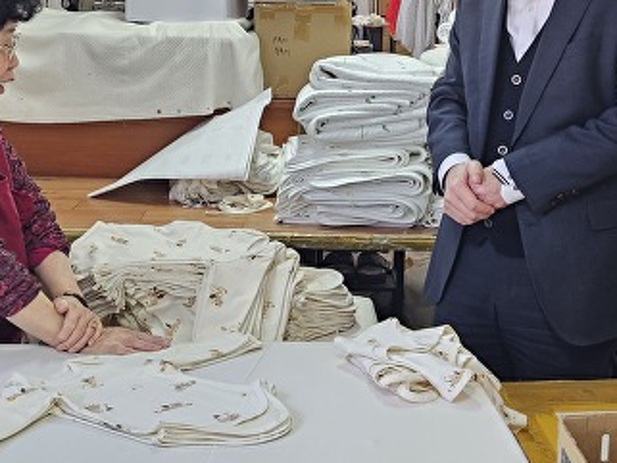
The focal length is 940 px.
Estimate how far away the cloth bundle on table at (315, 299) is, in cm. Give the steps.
Opposite edges: (311, 267), (311, 340)
Physical span ≈ 14.5 cm
Span in the image = 340 - 267 = 73 px
Distance from the camera = focal length · physical span / span in the image = 940 · 14.5 / 73 = 186.7 cm
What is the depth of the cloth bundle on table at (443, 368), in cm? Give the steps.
Opposite edges: (334, 339), (527, 423)
Physical span ≈ 29.3 cm
Span in the image = √((527 - 334)² + (423 - 339)²) = 210 px
Distance from the camera = focal length · physical span / span in the image = 940 · 29.3 / 210 = 131.2 cm
